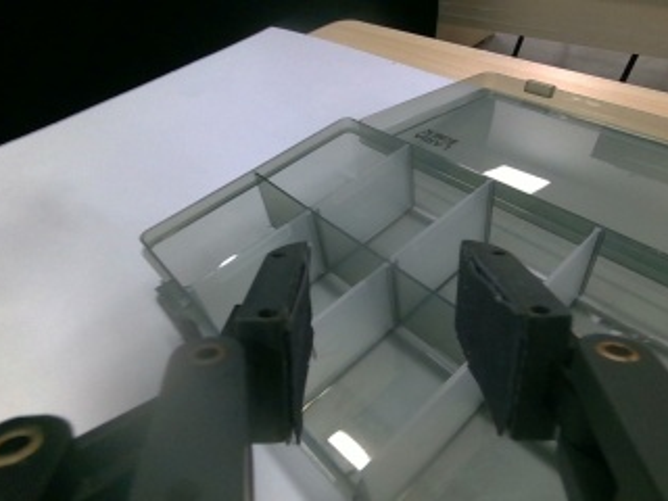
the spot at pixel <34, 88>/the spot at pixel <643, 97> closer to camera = the spot at pixel <643, 97>
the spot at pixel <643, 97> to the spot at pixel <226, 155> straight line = 316 mm
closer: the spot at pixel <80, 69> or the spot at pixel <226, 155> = the spot at pixel <226, 155>
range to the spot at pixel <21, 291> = 259 mm
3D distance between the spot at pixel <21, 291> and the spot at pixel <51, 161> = 149 mm
